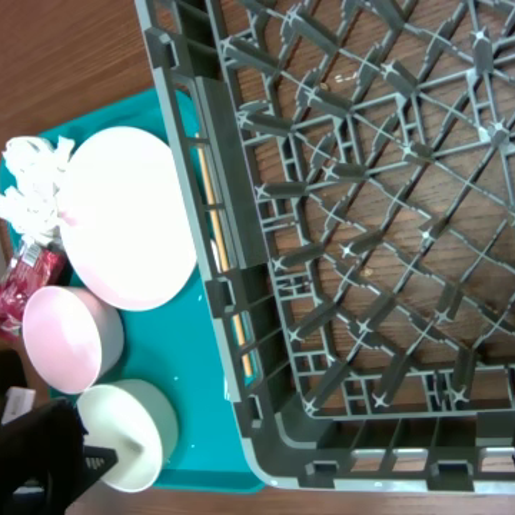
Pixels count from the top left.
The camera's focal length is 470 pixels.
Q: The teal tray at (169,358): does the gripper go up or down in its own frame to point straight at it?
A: Down.
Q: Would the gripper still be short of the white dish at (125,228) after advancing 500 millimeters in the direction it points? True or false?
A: False.
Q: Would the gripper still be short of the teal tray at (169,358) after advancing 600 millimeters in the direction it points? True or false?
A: False.
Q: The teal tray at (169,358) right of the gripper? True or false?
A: False.
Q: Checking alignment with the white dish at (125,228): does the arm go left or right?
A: Left.
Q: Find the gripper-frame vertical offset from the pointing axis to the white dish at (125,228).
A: Down 102 millimeters.
